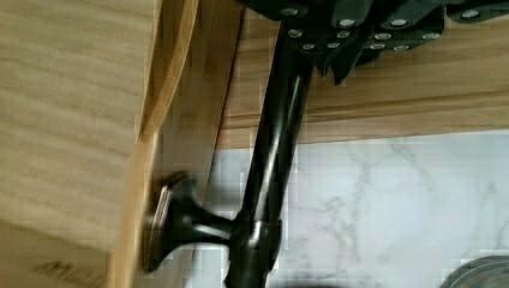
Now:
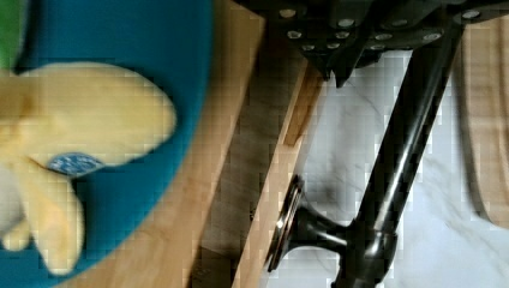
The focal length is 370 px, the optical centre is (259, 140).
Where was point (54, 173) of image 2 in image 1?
out of view
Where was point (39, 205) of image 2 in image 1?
out of view
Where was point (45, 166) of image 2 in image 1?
out of view
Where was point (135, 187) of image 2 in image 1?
out of view
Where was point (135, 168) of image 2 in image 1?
out of view
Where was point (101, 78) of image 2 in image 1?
out of view
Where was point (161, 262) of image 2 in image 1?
out of view
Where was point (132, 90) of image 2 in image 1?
out of view
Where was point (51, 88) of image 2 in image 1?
out of view
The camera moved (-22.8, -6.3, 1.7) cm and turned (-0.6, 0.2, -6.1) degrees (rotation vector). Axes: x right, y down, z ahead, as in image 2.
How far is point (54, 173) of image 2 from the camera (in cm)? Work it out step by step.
In image 1: out of view, so can't triangulate
Depth ≈ 15.0 cm
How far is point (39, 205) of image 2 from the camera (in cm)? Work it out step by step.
In image 1: out of view, so can't triangulate
Depth ≈ 14.7 cm
